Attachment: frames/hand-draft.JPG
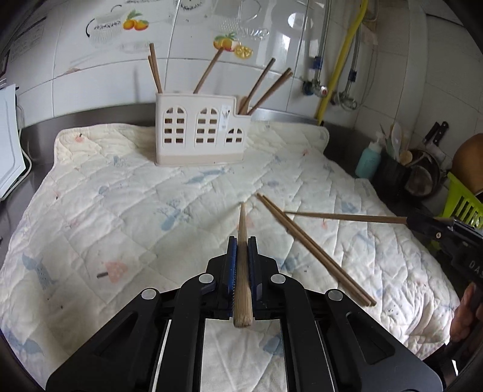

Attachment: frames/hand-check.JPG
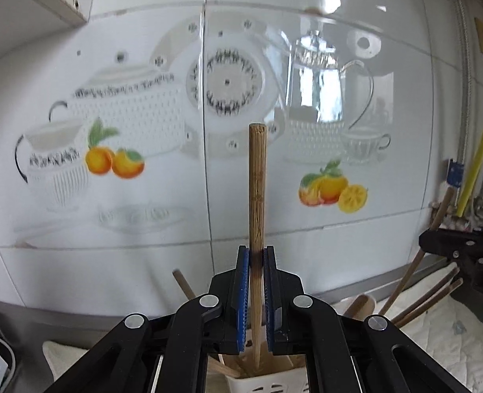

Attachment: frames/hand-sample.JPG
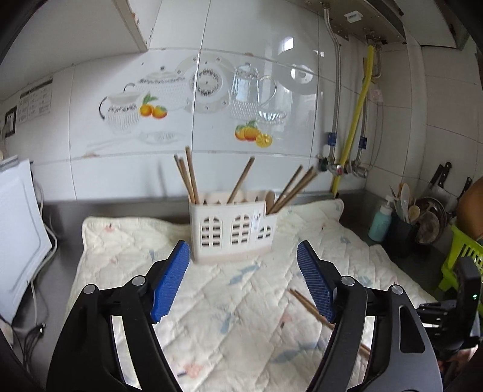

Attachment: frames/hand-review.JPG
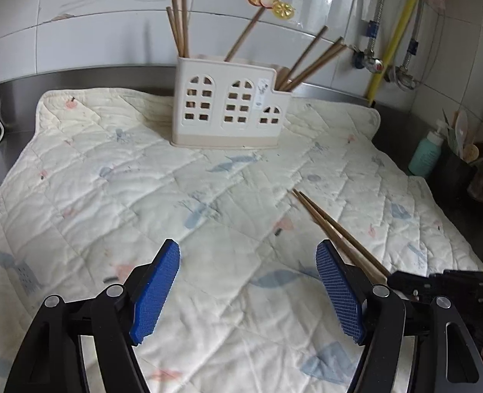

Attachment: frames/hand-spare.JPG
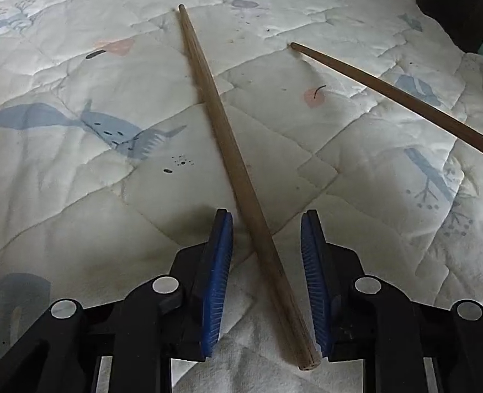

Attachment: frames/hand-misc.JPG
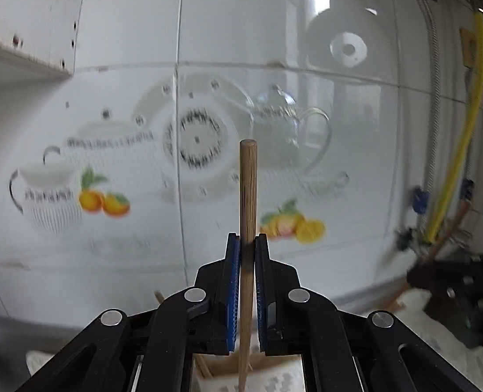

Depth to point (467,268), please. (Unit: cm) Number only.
12.7
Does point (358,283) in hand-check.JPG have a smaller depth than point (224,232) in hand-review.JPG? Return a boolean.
False
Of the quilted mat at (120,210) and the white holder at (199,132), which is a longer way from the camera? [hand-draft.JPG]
white holder
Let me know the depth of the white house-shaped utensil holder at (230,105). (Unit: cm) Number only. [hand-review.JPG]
34.2
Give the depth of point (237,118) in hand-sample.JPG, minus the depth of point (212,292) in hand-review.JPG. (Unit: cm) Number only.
22.3
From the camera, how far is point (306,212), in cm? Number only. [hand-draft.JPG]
29.5
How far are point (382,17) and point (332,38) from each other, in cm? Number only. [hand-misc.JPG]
11.5
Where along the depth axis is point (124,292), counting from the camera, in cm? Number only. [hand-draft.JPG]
13.4
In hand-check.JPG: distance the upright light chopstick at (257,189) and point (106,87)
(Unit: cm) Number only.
19.3
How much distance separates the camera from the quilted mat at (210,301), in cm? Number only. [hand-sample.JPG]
28.6
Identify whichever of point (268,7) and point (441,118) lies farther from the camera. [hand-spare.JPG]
point (268,7)
